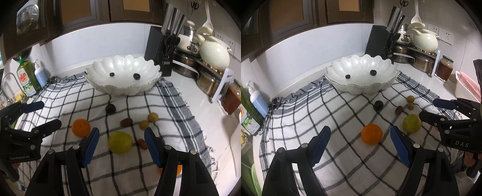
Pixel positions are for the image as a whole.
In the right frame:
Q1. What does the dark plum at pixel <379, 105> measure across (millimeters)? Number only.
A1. 31

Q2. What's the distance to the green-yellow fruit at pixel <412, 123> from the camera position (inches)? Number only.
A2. 7.1

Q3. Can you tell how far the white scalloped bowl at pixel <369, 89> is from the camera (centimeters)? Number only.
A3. 25.1

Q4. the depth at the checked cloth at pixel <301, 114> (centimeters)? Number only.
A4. 26.0

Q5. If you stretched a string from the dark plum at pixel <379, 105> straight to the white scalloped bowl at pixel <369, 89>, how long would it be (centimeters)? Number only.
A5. 5.2

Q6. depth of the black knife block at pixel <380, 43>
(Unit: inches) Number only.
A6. 14.5

